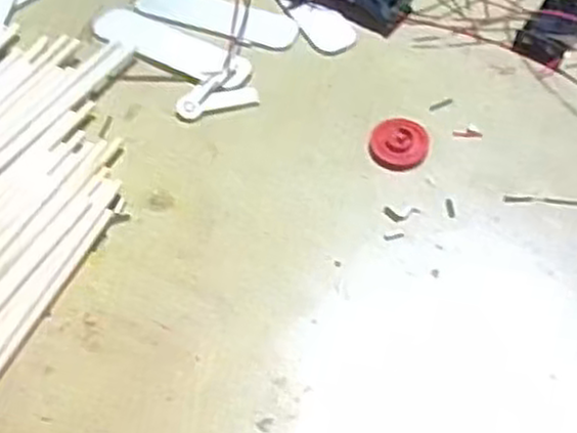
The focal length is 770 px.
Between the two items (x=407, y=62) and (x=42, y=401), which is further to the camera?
(x=407, y=62)

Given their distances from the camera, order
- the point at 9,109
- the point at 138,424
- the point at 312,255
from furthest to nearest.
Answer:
the point at 9,109 → the point at 312,255 → the point at 138,424

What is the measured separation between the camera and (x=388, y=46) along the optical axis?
478mm

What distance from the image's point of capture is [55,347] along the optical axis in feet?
1.22

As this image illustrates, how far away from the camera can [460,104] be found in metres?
0.45

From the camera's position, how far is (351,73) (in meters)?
0.47

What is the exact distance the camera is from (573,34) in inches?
18.52

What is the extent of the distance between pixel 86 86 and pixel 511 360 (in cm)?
28.3

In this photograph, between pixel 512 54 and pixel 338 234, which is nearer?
pixel 338 234

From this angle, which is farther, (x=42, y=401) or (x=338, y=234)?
(x=338, y=234)

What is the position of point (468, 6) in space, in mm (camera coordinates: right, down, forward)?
(114, -132, 488)

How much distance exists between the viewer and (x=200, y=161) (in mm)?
431

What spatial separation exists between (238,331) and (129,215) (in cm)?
8.9

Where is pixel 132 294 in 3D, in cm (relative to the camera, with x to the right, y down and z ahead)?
(-7.6, 3.9, 38.8)

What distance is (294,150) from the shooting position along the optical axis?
17.12 inches

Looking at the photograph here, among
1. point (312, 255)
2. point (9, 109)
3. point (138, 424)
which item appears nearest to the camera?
point (138, 424)

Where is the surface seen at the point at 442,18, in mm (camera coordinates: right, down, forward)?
(97, -123, 485)

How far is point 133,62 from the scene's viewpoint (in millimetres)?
473

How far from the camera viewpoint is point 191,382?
0.36 metres

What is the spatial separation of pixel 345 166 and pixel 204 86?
0.10 m

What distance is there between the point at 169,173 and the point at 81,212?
0.05 meters

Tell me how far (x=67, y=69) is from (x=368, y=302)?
0.23 metres

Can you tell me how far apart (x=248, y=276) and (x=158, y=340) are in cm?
5.4
